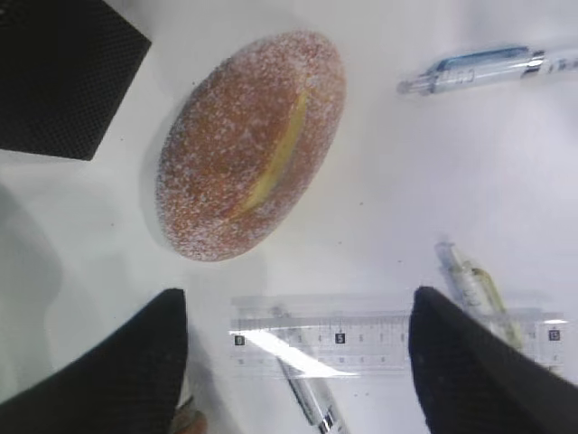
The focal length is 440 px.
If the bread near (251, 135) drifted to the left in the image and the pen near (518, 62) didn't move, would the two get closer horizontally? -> No.
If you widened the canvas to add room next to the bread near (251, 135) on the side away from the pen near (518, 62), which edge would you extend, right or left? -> Left.
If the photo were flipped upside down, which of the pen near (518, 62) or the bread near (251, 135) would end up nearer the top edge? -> The bread.
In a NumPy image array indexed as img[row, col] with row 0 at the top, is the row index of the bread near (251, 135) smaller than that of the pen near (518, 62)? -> No.
